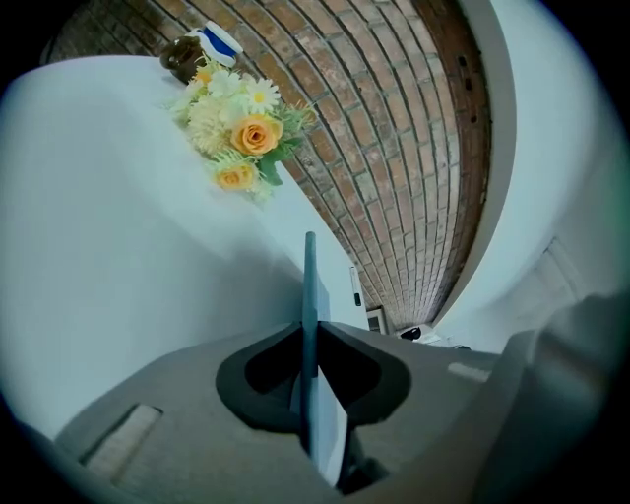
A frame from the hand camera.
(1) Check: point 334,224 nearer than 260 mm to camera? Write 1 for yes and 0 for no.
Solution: 0
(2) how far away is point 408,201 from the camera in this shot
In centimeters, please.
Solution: 49.8
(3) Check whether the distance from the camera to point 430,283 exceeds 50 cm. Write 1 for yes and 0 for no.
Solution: 1
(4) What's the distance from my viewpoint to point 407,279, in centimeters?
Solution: 92.6
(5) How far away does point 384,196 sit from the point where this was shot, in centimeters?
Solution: 48.9
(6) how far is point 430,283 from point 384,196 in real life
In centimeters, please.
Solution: 98.9
